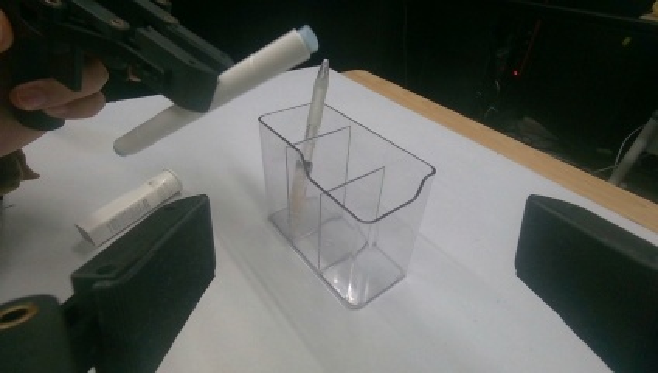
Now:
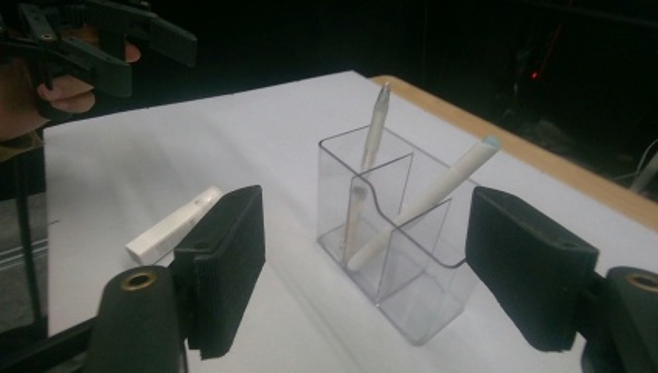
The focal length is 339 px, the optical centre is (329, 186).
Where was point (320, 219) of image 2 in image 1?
[268, 195]
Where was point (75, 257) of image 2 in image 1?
[27, 236]
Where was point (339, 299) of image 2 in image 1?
[283, 269]
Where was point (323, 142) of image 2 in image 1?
[263, 117]
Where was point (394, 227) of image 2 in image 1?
[322, 191]
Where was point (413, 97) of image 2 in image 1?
[383, 89]
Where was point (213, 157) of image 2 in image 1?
[176, 145]
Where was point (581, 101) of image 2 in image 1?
[560, 98]
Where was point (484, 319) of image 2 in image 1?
[424, 285]
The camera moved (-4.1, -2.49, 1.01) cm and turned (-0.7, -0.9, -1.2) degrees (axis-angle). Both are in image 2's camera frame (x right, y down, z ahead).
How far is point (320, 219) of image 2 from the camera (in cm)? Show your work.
In image 1: (268, 195)
Lens distortion: small
With the camera's turn undone = (268, 195) rotated by (0.7, 0.9, 1.2) degrees = (273, 190)
Parallax in x = 273 − 320 = -47 px
Pixels from centre = 273 − 329 = -56 px
Depth = (focal length × move right − pixels from centre × move ahead) ÷ parallax = (339 × (-4.1) − (-56) × 1.01) ÷ (-47) = (-1389.9 − (-56.56)) ÷ (-47) = -1333.34 ÷ (-47) = 28.4 cm
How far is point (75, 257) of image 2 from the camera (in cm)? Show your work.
In image 1: (27, 236)
Lens distortion: small
With the camera's turn undone = (27, 236) rotated by (0.7, 0.9, 1.2) degrees = (36, 225)
Parallax in x = 36 − 75 = -39 px
Pixels from centre = 36 − 329 = -293 px
Depth = (focal length × move right − pixels from centre × move ahead) ÷ parallax = (339 × (-4.1) − (-293) × 1.01) ÷ (-39) = (-1389.9 − (-295.93)) ÷ (-39) = -1093.97 ÷ (-39) = 28.1 cm
